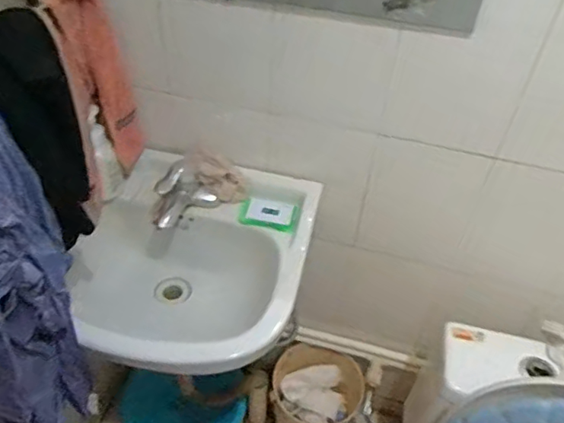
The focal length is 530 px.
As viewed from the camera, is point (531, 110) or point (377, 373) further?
point (377, 373)

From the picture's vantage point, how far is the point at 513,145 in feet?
2.94

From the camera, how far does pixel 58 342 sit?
2.663 ft

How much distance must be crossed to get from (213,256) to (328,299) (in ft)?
1.13

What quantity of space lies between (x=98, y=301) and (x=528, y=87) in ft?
2.82

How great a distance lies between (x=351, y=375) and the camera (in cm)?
150.2

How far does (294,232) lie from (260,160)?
25.4 cm

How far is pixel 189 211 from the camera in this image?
3.526 ft

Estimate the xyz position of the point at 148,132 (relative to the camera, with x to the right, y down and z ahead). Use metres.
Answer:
(-0.277, -0.163, 1.102)

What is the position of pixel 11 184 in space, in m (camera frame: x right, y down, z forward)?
(-0.344, -0.034, 0.673)

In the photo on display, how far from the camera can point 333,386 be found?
1.52m

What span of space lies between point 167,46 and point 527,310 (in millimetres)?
948

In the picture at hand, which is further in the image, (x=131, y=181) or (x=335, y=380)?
(x=335, y=380)

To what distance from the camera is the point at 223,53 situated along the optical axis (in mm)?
1028

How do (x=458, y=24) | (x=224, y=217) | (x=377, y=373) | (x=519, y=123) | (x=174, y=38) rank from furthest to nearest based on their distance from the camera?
(x=377, y=373) → (x=224, y=217) → (x=174, y=38) → (x=519, y=123) → (x=458, y=24)

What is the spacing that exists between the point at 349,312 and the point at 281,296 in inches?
17.60

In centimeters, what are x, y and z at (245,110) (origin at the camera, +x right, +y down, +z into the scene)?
(-7.8, -21.5, 113.7)

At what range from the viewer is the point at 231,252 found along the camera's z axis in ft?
3.67

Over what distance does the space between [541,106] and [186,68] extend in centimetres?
63.6

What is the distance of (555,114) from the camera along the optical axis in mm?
840

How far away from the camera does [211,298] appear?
1.12 meters

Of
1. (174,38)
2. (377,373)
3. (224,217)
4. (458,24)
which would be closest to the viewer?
(458,24)

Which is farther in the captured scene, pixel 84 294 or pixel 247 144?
pixel 247 144
